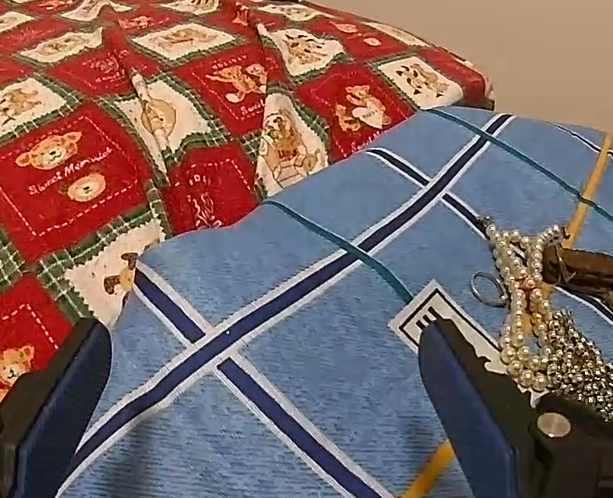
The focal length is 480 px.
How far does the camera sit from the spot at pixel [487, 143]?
about 0.293 m
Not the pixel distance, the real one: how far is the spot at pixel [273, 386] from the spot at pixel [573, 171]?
about 0.252 m
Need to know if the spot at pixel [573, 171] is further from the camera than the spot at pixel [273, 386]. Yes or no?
yes
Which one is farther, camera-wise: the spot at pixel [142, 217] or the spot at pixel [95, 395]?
the spot at pixel [142, 217]
